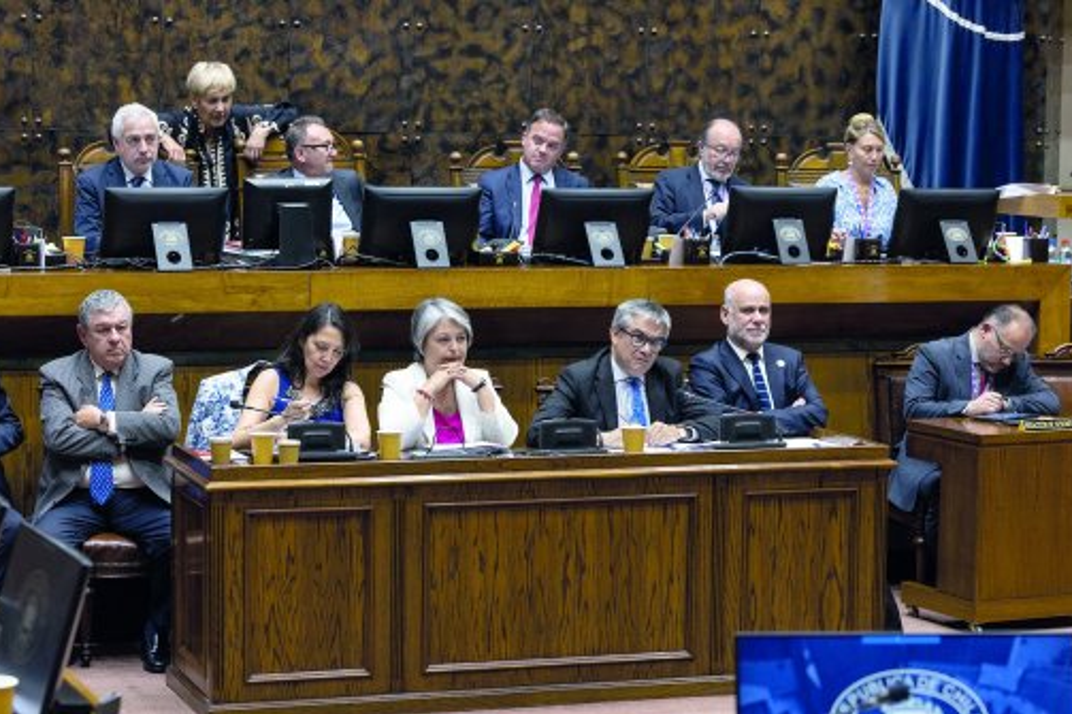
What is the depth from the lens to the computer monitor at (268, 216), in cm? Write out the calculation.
Opposite edges: (241, 217), (331, 217)
True span across the view ≈ 31.8 cm
Span in pixels = 331 - 241 = 90 px
Focal length ≈ 2250 px
Distance from the camera = focal length × true span / span in pixels = 2250 × 31.8 / 90 = 795.0 cm
